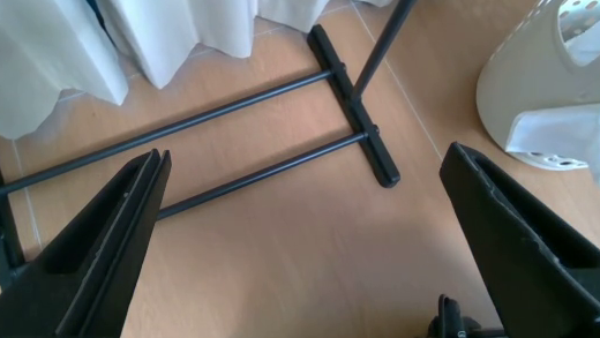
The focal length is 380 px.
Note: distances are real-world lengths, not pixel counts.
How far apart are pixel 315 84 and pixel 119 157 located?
453 mm

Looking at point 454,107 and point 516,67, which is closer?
point 516,67

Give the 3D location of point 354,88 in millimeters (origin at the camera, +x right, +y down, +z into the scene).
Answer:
(110, -165, 782)

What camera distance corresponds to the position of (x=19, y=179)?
70.0 centimetres

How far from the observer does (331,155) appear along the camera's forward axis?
817 millimetres

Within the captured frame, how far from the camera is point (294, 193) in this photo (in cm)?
78.2

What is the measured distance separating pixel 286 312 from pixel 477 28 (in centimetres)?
81.9

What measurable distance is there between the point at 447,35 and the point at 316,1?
366mm

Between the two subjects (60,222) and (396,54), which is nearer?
(60,222)

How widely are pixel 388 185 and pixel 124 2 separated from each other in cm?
58.2

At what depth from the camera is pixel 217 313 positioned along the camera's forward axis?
0.695 m

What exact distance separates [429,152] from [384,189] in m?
0.137

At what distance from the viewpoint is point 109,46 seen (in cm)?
64.1

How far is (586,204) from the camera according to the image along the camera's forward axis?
0.855 metres

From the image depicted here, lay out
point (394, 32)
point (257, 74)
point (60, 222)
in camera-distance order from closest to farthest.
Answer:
point (394, 32)
point (60, 222)
point (257, 74)

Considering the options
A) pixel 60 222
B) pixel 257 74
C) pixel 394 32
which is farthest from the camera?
pixel 257 74

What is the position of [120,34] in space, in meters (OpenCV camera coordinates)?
(-0.306, -0.230, 0.624)

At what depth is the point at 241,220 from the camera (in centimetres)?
75.1

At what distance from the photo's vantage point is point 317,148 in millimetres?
812

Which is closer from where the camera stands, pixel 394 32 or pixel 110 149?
pixel 394 32

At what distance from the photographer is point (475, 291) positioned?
767 millimetres

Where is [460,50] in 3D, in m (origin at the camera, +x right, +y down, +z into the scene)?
(0.389, -0.289, 0.940)

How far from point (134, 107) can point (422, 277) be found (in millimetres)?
696
